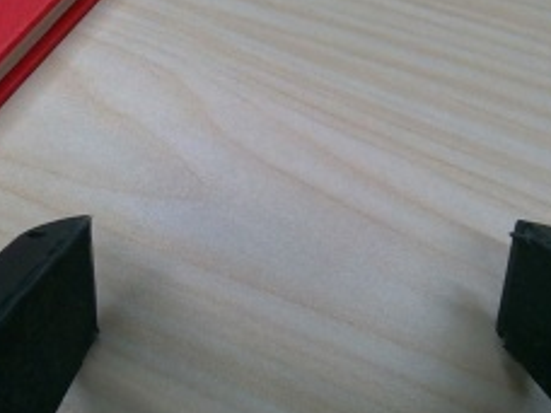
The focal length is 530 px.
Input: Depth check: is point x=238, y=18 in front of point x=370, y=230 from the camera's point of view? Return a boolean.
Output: false
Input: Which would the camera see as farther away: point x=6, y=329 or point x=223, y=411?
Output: Point x=223, y=411 is the more distant one.
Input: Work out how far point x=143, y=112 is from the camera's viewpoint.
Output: Depth: 12.6 cm.
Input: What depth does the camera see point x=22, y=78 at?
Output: I'd say 12.8 cm.
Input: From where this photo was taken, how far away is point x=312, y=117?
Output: Maybe 12.8 cm.
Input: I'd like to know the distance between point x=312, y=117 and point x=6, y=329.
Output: It's about 8.8 cm.
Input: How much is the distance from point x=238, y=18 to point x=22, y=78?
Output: My estimate is 5.9 cm.
